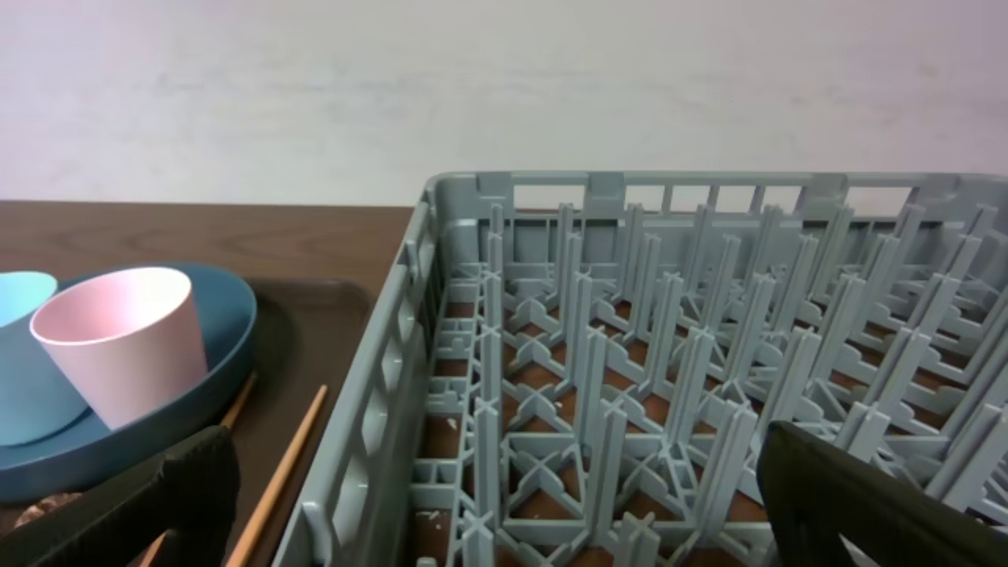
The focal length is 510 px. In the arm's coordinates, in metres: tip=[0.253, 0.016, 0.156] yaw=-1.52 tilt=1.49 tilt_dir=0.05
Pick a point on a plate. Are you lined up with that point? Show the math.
Plate: at (60, 463)
Where the gripper would land if lowered vertically: below the image
Offset right in the image: about -0.220 m
Offset up in the image: about 0.105 m
Image right, in the arm's axes = (cos(yaw), sin(yaw)) = (cos(-1.52), sin(-1.52)) = (0.051, -0.999)
Image up, in the arm's axes = (-sin(yaw), cos(yaw)) = (0.999, 0.051)
Move = offset right * image right + offset up * image up = -0.220 * (0.051, -0.999) + 0.105 * (0.999, 0.051) = (0.094, 0.225) m
Goal = tip + move = (0.253, 0.016) + (0.094, 0.225) = (0.347, 0.241) m
Distance to move = sqrt(0.094^2 + 0.225^2) = 0.244 m
Lined up (within 0.02 m)? 0.244 >= 0.02, so no
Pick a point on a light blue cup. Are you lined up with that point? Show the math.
Light blue cup: at (43, 403)
Where the gripper would land if lowered vertically: below the image
Offset right in the image: about -0.269 m
Offset up in the image: about 0.153 m
Image right, in the arm's axes = (cos(yaw), sin(yaw)) = (cos(-1.52), sin(-1.52)) = (0.051, -0.999)
Image up, in the arm's axes = (-sin(yaw), cos(yaw)) = (0.999, 0.051)
Move = offset right * image right + offset up * image up = -0.269 * (0.051, -0.999) + 0.153 * (0.999, 0.051) = (0.139, 0.277) m
Goal = tip + move = (0.253, 0.016) + (0.139, 0.277) = (0.392, 0.293) m
Distance to move = sqrt(0.139^2 + 0.277^2) = 0.310 m
Lined up (within 0.02 m)? 0.310 >= 0.02, so no
